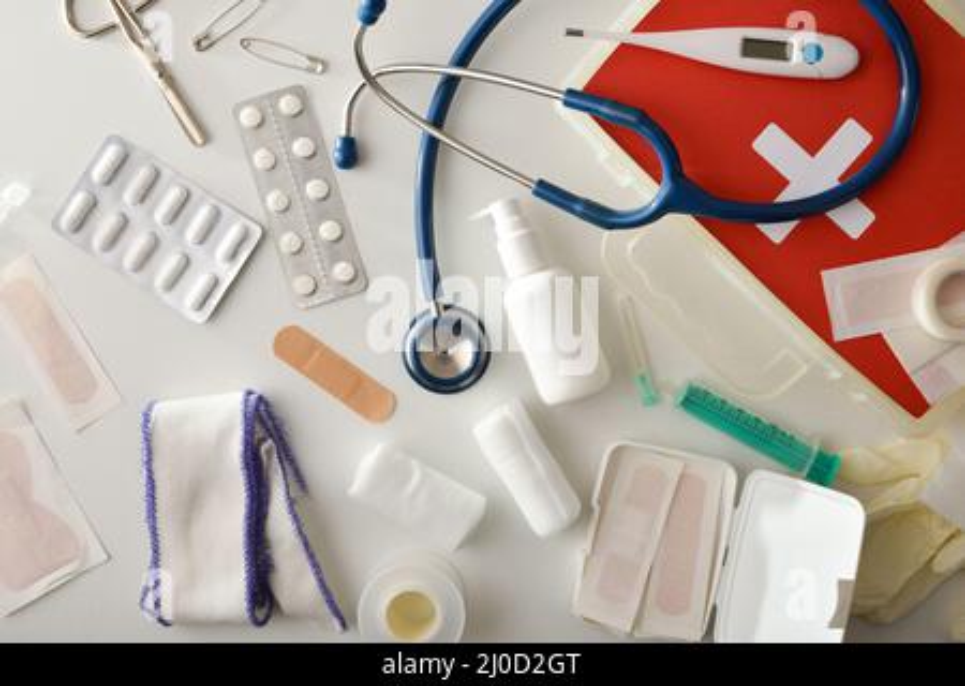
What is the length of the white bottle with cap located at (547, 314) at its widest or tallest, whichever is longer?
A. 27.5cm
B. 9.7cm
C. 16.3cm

B.

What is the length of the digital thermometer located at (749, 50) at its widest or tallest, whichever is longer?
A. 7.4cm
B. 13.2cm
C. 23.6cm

B.

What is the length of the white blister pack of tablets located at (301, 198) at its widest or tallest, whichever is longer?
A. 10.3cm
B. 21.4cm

A.

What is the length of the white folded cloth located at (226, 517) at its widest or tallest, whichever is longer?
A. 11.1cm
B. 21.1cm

A.

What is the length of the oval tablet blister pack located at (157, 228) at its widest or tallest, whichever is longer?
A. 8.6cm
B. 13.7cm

A.

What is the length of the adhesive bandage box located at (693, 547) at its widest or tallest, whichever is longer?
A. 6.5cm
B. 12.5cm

B.

